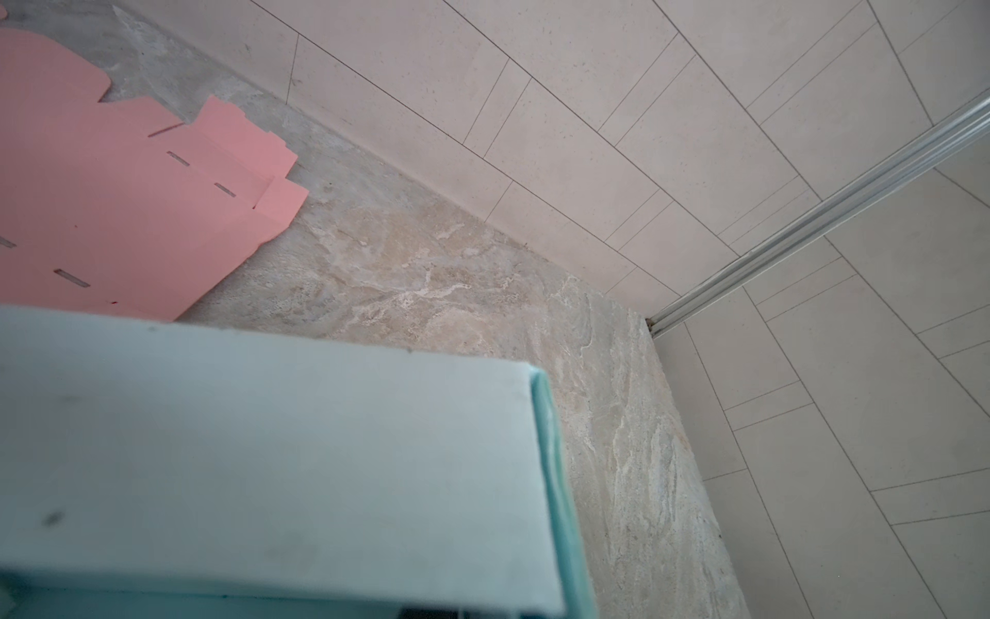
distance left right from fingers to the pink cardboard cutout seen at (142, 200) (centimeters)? Around 27.8 centimeters to the left.
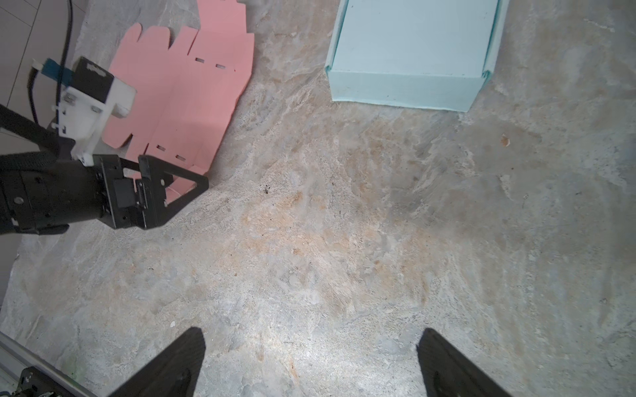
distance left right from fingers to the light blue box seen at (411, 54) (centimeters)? Around 10.7 centimeters to the right.
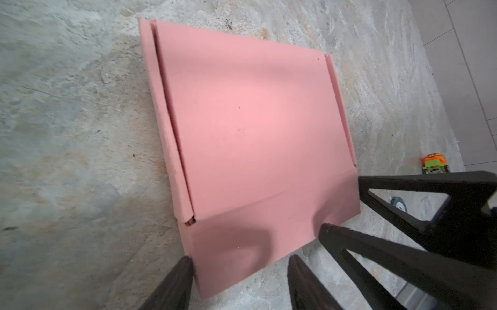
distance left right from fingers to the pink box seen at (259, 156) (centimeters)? Around 1.4 centimeters to the right.
